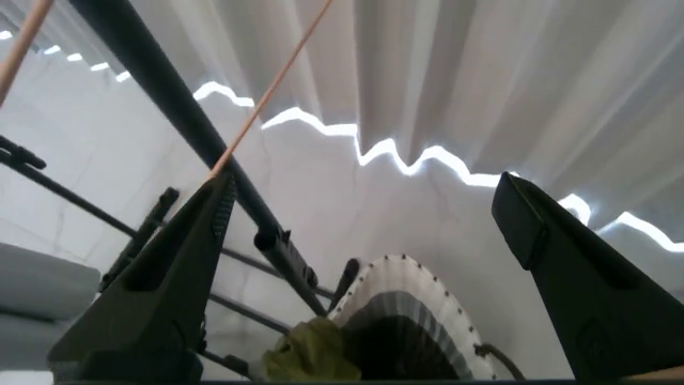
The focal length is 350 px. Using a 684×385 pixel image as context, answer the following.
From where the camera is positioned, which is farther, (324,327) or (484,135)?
(484,135)

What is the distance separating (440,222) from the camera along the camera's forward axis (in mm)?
1136

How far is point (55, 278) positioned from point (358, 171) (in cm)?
88.4

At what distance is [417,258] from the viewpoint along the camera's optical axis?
1097mm

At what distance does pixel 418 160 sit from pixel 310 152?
1.293ft

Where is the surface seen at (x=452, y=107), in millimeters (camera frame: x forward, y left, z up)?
(971, -313, 240)

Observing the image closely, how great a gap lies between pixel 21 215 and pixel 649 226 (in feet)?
7.06

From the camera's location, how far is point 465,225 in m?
1.13

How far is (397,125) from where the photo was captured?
3.600ft

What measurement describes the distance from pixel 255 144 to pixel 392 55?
0.67m

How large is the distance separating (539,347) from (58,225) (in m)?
1.66

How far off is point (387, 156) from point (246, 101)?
1.978 feet

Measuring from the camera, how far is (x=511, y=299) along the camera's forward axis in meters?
1.03

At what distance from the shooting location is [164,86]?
0.665 ft

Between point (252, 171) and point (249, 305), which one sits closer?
point (249, 305)

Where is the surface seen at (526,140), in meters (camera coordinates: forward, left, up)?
(0.956, -0.514, 0.144)

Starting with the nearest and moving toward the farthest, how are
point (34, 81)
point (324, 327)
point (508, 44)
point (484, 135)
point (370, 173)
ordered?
point (324, 327)
point (508, 44)
point (484, 135)
point (370, 173)
point (34, 81)

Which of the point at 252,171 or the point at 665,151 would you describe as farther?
the point at 252,171

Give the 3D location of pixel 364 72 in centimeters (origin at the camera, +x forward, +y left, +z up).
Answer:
(92.6, -6.3, 32.3)

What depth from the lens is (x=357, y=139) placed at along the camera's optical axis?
1.21m

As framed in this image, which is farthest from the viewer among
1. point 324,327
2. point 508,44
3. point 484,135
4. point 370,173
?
point 370,173

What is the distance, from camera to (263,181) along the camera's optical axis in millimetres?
1261

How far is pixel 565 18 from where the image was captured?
2.073ft
